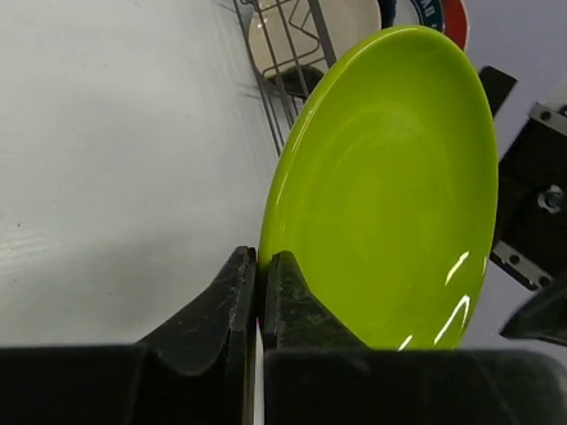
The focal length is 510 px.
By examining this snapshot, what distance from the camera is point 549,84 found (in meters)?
0.735

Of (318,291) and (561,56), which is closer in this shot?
(318,291)

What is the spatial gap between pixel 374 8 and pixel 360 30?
0.088 feet

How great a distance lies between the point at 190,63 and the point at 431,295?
0.338 metres

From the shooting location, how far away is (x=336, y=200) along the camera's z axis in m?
0.179

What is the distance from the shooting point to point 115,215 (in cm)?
33.9

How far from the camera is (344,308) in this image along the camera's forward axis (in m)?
0.189

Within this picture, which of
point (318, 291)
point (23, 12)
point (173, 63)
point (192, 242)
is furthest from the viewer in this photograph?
point (173, 63)

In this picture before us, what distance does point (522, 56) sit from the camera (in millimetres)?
751

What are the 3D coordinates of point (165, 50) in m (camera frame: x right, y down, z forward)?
(-0.104, -0.143, 0.441)

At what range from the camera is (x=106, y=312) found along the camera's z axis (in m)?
0.309

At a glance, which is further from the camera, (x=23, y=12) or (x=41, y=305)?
(x=23, y=12)

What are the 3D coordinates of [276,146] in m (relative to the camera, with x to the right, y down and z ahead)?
(-0.008, -0.074, 0.560)

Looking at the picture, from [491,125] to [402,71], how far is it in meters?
0.063

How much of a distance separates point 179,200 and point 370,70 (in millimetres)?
257

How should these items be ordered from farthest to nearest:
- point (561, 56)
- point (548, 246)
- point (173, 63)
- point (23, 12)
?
1. point (561, 56)
2. point (173, 63)
3. point (23, 12)
4. point (548, 246)

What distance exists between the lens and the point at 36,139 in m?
0.303

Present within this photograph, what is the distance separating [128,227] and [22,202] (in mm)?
75

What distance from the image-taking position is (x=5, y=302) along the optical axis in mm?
259

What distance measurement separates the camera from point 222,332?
8.5 centimetres

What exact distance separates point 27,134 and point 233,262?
8.96 inches

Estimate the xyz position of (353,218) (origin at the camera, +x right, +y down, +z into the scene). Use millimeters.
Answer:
(26, 2, 187)

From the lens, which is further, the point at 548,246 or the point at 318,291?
the point at 548,246
